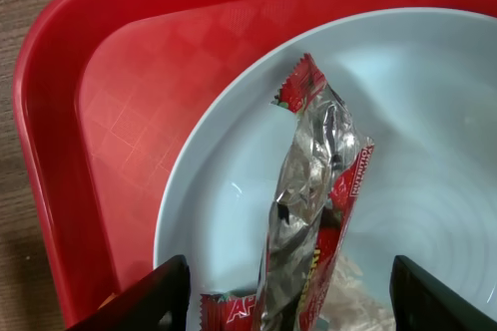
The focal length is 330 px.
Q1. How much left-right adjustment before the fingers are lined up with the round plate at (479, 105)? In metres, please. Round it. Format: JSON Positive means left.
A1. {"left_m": -0.07}

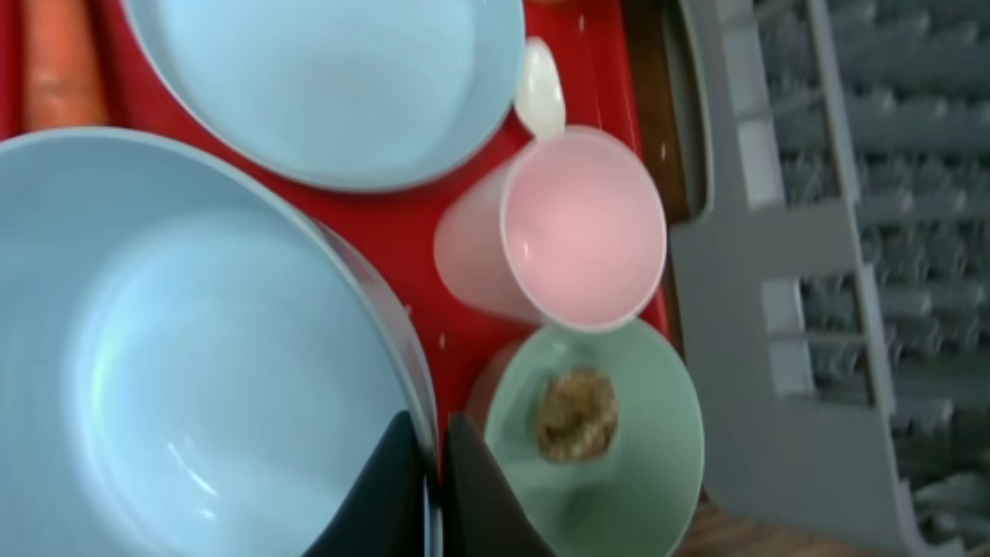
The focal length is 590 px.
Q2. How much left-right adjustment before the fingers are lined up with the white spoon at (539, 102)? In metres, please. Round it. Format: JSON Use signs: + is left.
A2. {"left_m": -0.05}

